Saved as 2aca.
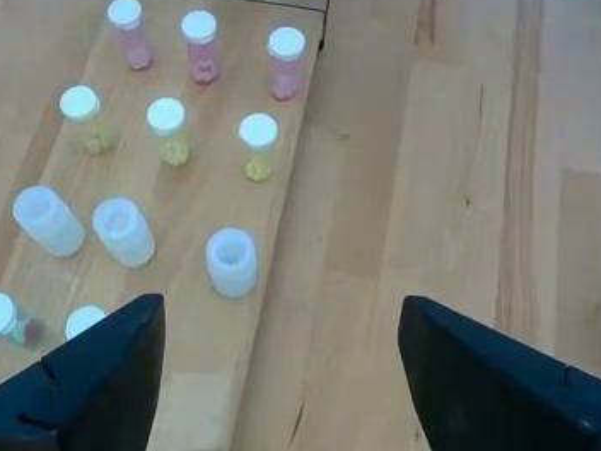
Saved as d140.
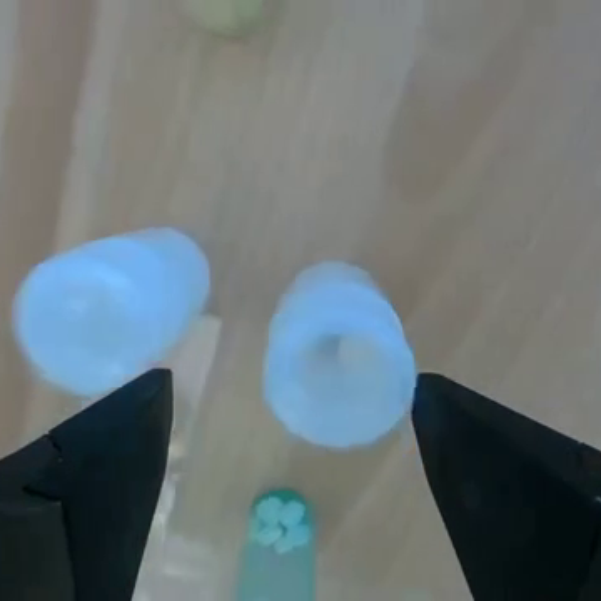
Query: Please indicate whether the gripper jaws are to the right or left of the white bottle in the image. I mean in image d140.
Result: Right
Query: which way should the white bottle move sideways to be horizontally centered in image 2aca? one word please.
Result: Right
